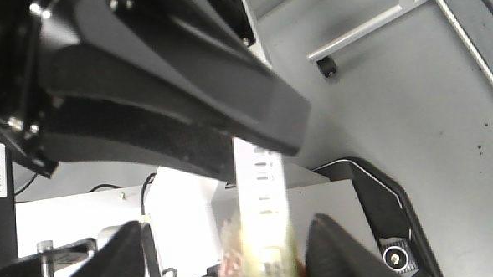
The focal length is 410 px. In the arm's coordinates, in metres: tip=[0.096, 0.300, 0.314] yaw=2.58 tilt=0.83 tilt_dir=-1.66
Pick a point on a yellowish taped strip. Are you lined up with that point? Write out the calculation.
Yellowish taped strip: at (262, 262)
Spot straight below the gripper: (230, 248)
Gap right in the image ≈ 0.013 m
Gap up in the image ≈ -0.005 m
Image right, in the arm's axes = (cos(yaw), sin(yaw)) = (cos(2.58), sin(2.58)) = (-0.846, 0.533)
Image up, in the arm's axes = (-sin(yaw), cos(yaw)) = (-0.533, -0.846)
Move = gap right * image right + gap up * image up = 0.013 * (-0.846, 0.533) + (-0.005) * (-0.533, -0.846) = (-0.008, 0.011) m
Goal = tip + move = (0.096, 0.300) + (-0.008, 0.011) = (0.088, 0.311) m
Distance to move = sqrt((-0.008)^2 + 0.011^2) = 0.014 m
Lined up (within 0.02 m)? 0.014 < 0.02, so yes
